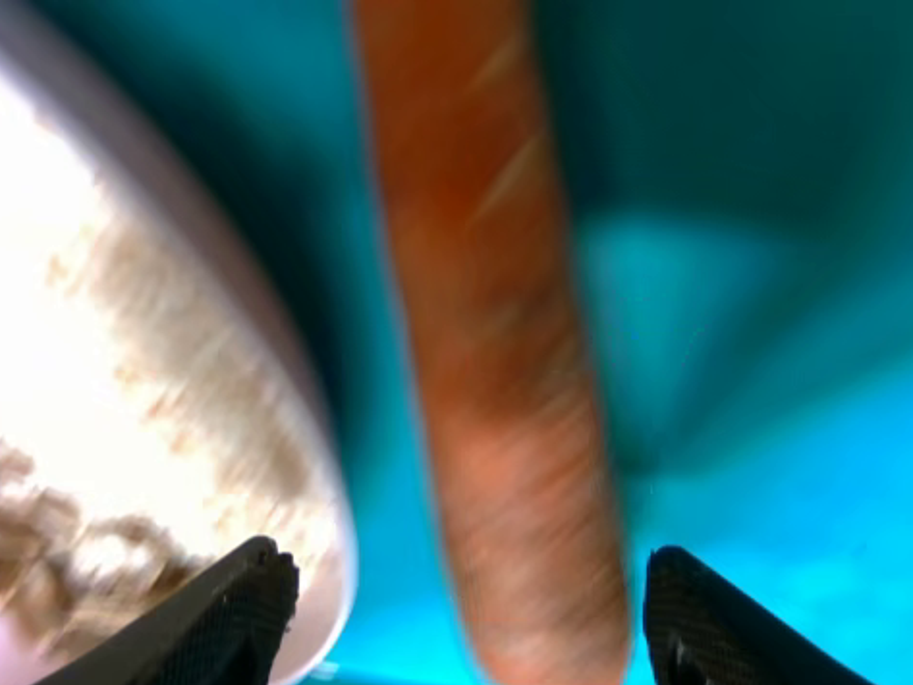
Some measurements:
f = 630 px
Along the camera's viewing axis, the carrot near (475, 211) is 3in out.
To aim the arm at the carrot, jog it 0in right and 2in up.
